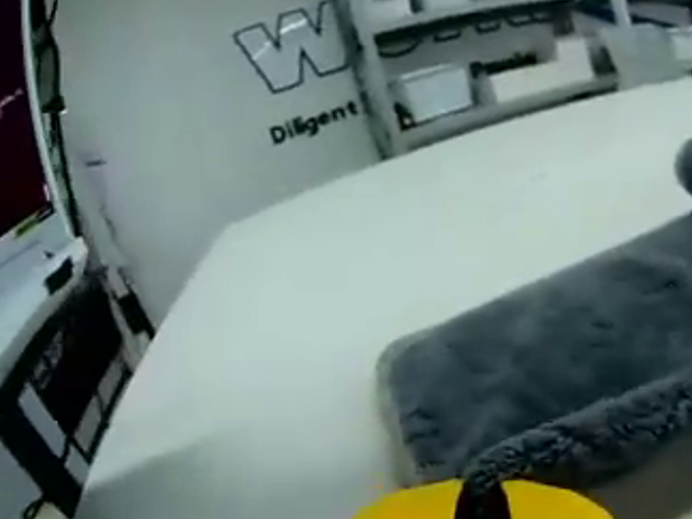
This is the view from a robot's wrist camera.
The camera is separated from the spot at (216, 246) by 87cm.
The estimated distance from the spot at (515, 82) to the spot at (152, 159) is 211cm.
From the camera's viewpoint, the closer of the spot at (152, 159) and the spot at (573, 238) is the spot at (573, 238).
The vector from the spot at (216, 246) to the spot at (163, 189) has a length of 188cm.
